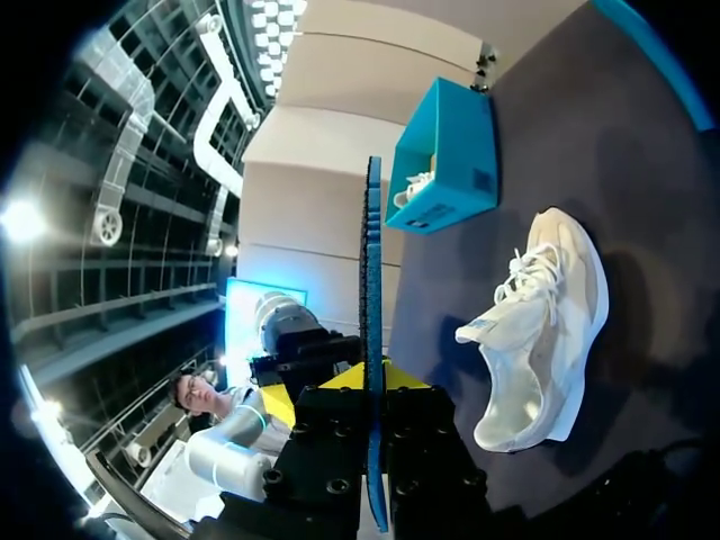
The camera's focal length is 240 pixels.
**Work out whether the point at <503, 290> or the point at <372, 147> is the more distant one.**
the point at <372, 147>

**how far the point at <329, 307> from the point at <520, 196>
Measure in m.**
1.78m

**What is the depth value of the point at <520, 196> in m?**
0.33m

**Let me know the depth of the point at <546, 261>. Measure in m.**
0.20m

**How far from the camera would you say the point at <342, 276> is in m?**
1.96m

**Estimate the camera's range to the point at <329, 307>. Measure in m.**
1.95m

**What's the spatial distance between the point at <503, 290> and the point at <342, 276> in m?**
1.78m

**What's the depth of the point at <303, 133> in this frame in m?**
1.60m

